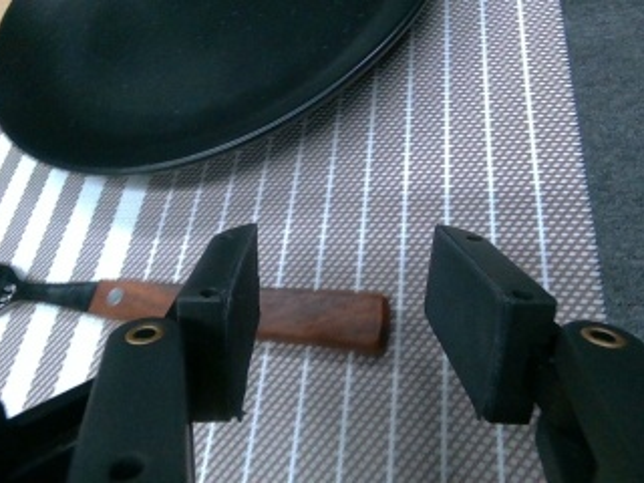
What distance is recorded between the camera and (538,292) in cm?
7.3

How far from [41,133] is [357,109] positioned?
0.124 meters

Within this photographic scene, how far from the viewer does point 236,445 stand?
4.80 inches

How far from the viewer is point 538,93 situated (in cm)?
14.6

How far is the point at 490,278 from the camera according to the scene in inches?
3.00

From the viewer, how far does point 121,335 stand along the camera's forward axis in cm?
6.7

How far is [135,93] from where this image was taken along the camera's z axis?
0.608ft

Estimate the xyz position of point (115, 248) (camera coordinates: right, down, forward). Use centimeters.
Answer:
(-7.9, 0.3, 16.3)

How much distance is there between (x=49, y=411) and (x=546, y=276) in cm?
11.8

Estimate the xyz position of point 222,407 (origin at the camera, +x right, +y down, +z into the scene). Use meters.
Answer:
(-0.017, 0.029, 0.075)

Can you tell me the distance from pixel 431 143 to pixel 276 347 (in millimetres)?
83

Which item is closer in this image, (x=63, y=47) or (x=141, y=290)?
(x=141, y=290)

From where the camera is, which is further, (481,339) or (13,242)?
(13,242)

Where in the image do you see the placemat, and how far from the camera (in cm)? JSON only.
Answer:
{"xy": [479, 151], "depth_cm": 14.2}

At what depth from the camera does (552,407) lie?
7.0cm

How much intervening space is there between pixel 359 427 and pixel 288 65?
13.0cm

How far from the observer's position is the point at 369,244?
138 millimetres

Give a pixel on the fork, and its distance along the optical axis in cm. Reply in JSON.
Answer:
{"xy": [141, 298], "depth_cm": 13.8}

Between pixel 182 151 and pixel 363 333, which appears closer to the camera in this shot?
pixel 363 333
